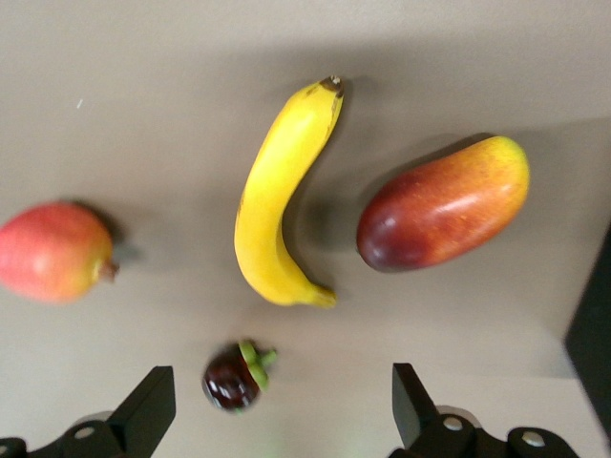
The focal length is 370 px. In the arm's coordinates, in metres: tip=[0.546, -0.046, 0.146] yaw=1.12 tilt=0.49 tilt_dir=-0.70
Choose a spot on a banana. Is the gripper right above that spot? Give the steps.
Banana: at (279, 196)
Spot straight below the gripper: (319, 208)
Offset right in the picture ≈ -0.023 m
Offset up in the picture ≈ 0.029 m
Picture right, in the arm's axes = (cos(yaw), sin(yaw)) = (cos(1.12), sin(1.12)) = (0.436, 0.900)
Picture up, in the arm's axes = (-sin(yaw), cos(yaw)) = (-0.900, 0.436)
Move = offset right × picture right + offset up × picture up = -0.023 × (0.436, 0.900) + 0.029 × (-0.900, 0.436) = (-0.036, -0.008) m
Goal = tip + move = (0.546, -0.046) + (-0.036, -0.008) = (0.510, -0.054) m
Distance to move = √((-0.036)² + (-0.008)²) = 0.037 m
Lined up (within 0.02 m)? 0.037 ≥ 0.02, so no
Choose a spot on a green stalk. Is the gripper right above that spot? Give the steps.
Green stalk: at (250, 353)
Spot straight below the gripper: (319, 208)
Offset right in the picture ≈ -0.068 m
Offset up in the picture ≈ -0.158 m
Picture right, in the arm's axes = (cos(yaw), sin(yaw)) = (cos(1.12), sin(1.12)) = (0.436, 0.900)
Picture up, in the arm's axes = (-sin(yaw), cos(yaw)) = (-0.900, 0.436)
Move = offset right × picture right + offset up × picture up = -0.068 × (0.436, 0.900) + (-0.158) × (-0.900, 0.436) = (0.113, -0.130) m
Goal = tip + move = (0.546, -0.046) + (0.113, -0.130) = (0.659, -0.176) m
Distance to move = √(0.113² + (-0.130)²) = 0.172 m
Lined up (within 0.02 m)? 0.172 ≥ 0.02, so no
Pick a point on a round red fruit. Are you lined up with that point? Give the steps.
Round red fruit: at (52, 252)
Spot straight below the gripper: (319, 208)
Offset right in the picture ≈ -0.192 m
Offset up in the picture ≈ -0.013 m
Picture right, in the arm's axes = (cos(yaw), sin(yaw)) = (cos(1.12), sin(1.12)) = (0.436, 0.900)
Picture up, in the arm's axes = (-sin(yaw), cos(yaw)) = (-0.900, 0.436)
Move = offset right × picture right + offset up × picture up = -0.192 × (0.436, 0.900) + (-0.013) × (-0.900, 0.436) = (-0.072, -0.178) m
Goal = tip + move = (0.546, -0.046) + (-0.072, -0.178) = (0.474, -0.224) m
Distance to move = √((-0.072)² + (-0.178)²) = 0.192 m
Lined up (within 0.02 m)? 0.192 ≥ 0.02, so no
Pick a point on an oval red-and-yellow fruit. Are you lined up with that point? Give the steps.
Oval red-and-yellow fruit: at (444, 205)
Spot straight below the gripper: (319, 208)
Offset right in the picture ≈ 0.080 m
Offset up in the picture ≈ 0.033 m
Picture right, in the arm's axes = (cos(yaw), sin(yaw)) = (cos(1.12), sin(1.12)) = (0.436, 0.900)
Picture up, in the arm's axes = (-sin(yaw), cos(yaw)) = (-0.900, 0.436)
Move = offset right × picture right + offset up × picture up = 0.080 × (0.436, 0.900) + 0.033 × (-0.900, 0.436) = (0.005, 0.086) m
Goal = tip + move = (0.546, -0.046) + (0.005, 0.086) = (0.551, 0.040) m
Distance to move = √(0.005² + 0.086²) = 0.086 m
Lined up (within 0.02 m)? 0.086 ≥ 0.02, so no
